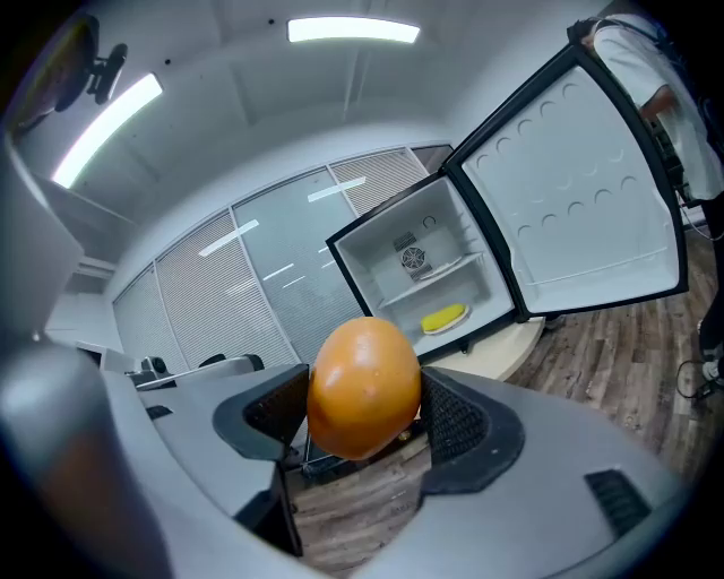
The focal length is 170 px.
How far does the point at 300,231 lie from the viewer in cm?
151.5

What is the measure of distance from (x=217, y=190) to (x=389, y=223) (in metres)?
2.074

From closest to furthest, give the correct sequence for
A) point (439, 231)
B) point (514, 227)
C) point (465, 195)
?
1. point (514, 227)
2. point (465, 195)
3. point (439, 231)

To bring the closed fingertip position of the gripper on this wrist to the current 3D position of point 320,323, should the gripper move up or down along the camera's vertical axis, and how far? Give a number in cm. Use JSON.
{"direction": "down", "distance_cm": 28.3}

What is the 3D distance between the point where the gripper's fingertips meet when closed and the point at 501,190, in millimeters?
434

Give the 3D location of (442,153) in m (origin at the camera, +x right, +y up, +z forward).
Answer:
(1.198, 2.000, 2.070)

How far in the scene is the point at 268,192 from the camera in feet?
4.945

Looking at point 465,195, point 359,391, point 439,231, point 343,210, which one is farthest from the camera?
point 343,210

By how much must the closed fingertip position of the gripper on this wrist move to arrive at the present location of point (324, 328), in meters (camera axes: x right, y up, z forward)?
(-0.336, -0.323, 1.337)

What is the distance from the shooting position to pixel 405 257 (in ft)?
2.098

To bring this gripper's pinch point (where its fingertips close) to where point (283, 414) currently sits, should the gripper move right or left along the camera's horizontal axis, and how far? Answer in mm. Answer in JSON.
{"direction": "left", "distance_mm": 29}

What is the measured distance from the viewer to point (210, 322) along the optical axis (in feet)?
4.162

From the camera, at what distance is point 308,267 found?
1.483 meters

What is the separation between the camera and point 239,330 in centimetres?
131.3

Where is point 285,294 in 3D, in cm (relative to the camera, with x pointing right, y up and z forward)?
(-68.3, -8.1, 142.1)

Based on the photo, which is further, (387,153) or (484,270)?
(387,153)

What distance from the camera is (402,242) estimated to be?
645 millimetres

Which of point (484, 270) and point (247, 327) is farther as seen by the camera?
point (247, 327)

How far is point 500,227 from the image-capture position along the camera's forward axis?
320mm

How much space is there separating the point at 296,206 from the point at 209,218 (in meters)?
0.953

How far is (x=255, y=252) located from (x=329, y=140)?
160.1cm

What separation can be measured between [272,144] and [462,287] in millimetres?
2460

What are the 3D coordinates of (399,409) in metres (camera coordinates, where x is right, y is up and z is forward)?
(0.018, -0.060, 0.071)

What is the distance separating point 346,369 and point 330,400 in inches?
0.68

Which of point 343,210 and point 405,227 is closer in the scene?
point 405,227

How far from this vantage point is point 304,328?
1415 mm

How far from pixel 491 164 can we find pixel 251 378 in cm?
48.4
